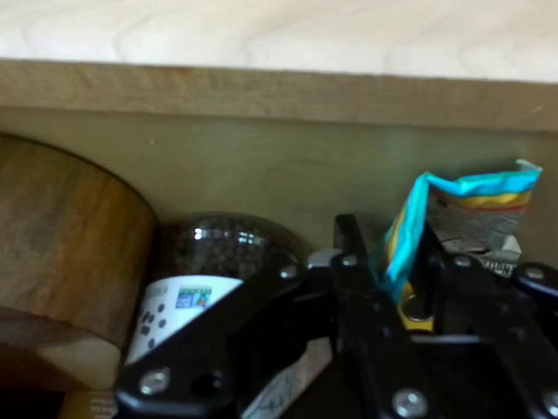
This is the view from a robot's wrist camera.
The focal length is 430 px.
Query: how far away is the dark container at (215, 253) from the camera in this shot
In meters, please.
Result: 0.172 m, roughly.
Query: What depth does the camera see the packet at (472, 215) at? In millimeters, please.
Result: The packet at (472, 215) sits about 143 mm away.
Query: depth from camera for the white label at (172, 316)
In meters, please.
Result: Maybe 0.159 m.
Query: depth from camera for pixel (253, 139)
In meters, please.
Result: Around 0.136 m.
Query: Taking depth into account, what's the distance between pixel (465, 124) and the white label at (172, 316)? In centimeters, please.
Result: Approximately 11.9 cm.
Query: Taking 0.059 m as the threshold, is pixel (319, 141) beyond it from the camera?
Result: yes
